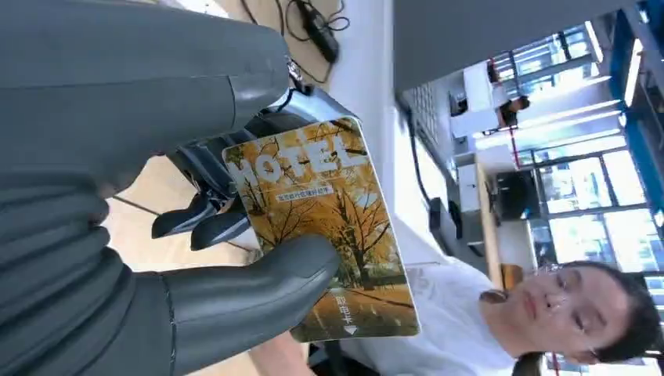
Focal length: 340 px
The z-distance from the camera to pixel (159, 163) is 39.4 cm.
